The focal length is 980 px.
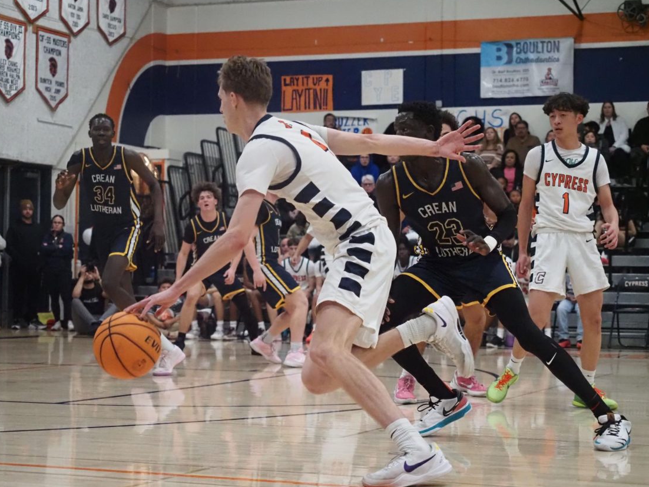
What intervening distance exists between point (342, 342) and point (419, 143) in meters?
0.99

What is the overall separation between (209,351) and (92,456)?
755cm

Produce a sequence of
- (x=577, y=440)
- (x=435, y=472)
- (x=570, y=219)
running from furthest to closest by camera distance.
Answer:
1. (x=570, y=219)
2. (x=577, y=440)
3. (x=435, y=472)

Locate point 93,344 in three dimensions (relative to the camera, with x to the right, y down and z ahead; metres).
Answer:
(-1.20, 0.52, 5.10)

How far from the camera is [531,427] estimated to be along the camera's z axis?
5.76m

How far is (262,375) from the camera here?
902 cm

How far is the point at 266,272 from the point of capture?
10.4 metres

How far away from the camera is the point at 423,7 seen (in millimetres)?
20046

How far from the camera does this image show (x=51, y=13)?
60.8ft

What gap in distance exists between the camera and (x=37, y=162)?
725 inches

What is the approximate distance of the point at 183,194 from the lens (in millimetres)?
20225

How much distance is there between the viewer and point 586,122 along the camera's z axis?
58.6 ft

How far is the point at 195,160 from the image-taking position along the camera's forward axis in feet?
69.4

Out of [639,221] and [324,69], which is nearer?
[639,221]

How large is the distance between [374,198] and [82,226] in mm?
5869

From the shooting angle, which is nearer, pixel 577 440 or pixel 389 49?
pixel 577 440

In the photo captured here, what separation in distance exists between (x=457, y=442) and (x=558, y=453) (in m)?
0.59

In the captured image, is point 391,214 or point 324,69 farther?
point 324,69

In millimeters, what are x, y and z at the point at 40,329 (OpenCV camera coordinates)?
(-4942, 1498, 17057)

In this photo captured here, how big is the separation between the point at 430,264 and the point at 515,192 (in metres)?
9.92

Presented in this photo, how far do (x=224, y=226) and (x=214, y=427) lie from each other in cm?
552

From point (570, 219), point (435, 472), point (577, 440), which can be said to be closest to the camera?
point (435, 472)

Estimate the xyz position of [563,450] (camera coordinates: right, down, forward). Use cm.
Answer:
(121, 105, 496)
